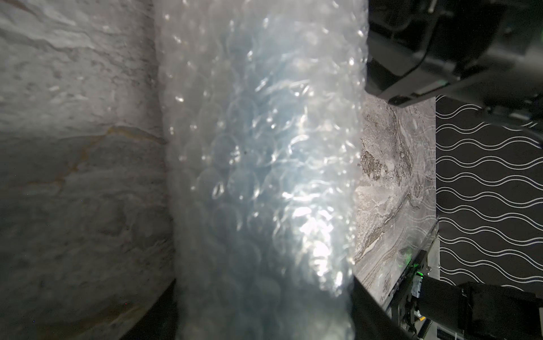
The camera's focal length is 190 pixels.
(1) In the wrist view, how should the gripper be shifted to sit in line with the bubble wrap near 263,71?
Solution: 0.2 centimeters to the left and 8.5 centimeters up to line up with the bubble wrap.
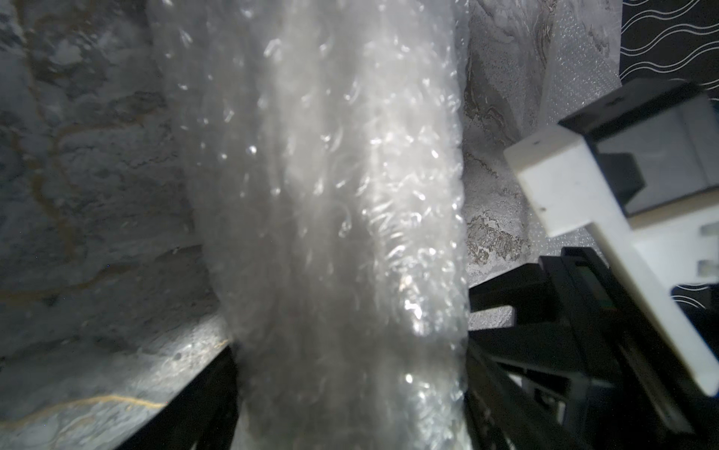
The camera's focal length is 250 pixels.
(2) In the wrist view, how should the gripper be shifted to sit in line with the bubble wrap near 315,100?
Solution: 0.9 centimeters to the left and 8.4 centimeters up to line up with the bubble wrap near 315,100.
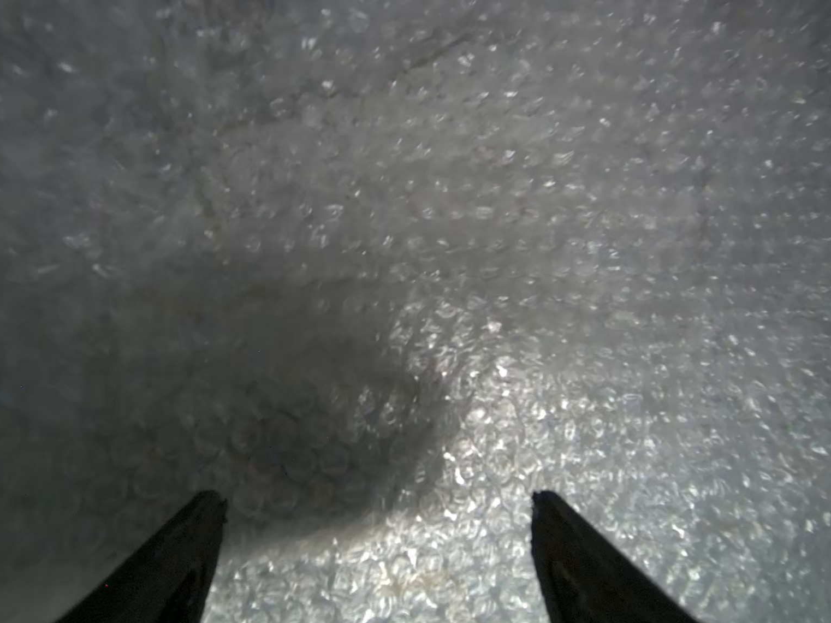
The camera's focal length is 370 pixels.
(3) In the wrist view, how should the gripper be shifted to sit in line with the bubble wrap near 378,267?
Solution: 0.1 centimeters to the left and 4.5 centimeters up to line up with the bubble wrap.
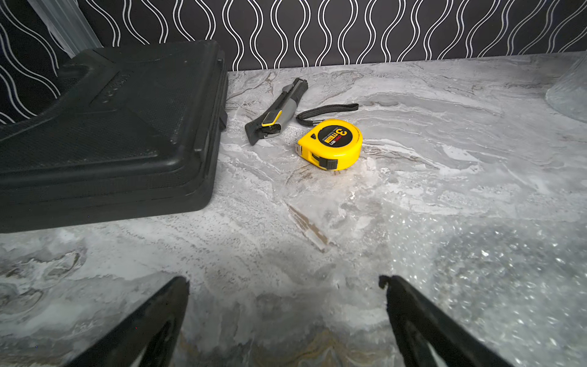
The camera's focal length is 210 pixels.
(4) In the wrist view, how should the gripper be shifted to sit in line with the round yellow tape measure?
Solution: 3.9 centimeters to the right and 1.9 centimeters up to line up with the round yellow tape measure.
